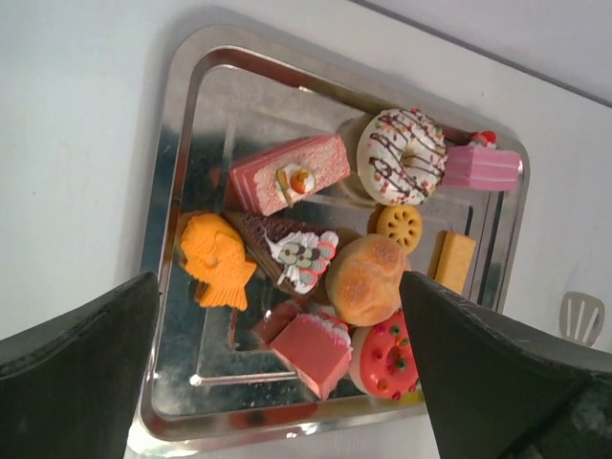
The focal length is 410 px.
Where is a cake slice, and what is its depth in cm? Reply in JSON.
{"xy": [292, 246], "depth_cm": 23.7}
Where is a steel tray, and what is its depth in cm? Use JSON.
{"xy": [257, 96], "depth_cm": 25.2}
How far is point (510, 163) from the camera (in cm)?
34.3
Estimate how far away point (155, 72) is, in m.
0.222
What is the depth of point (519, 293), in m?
0.432
